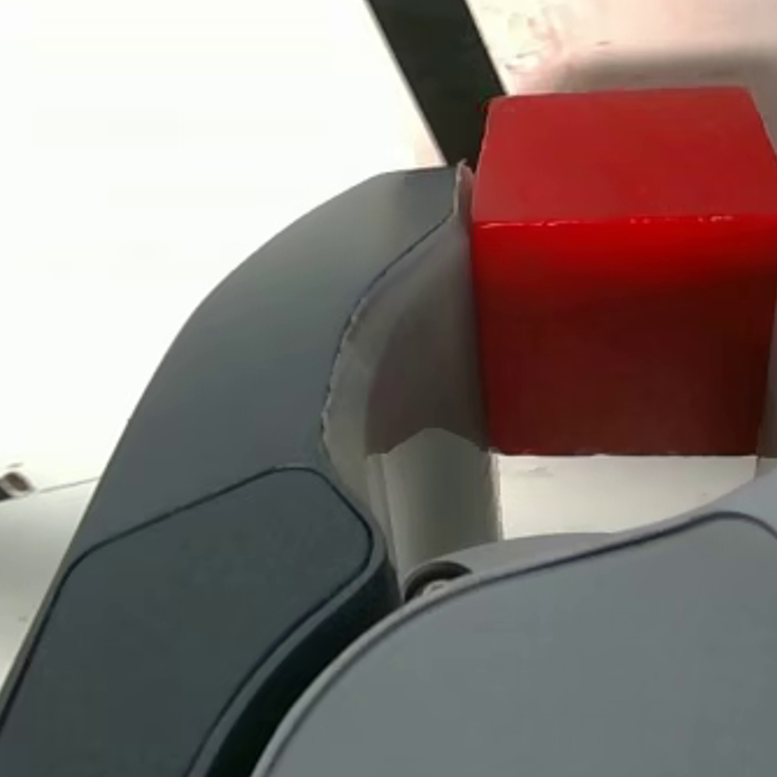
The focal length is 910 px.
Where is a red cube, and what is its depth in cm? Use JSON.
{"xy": [631, 208], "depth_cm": 10.9}
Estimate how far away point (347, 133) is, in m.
0.188
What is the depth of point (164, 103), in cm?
19.0
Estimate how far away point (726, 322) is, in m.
0.112
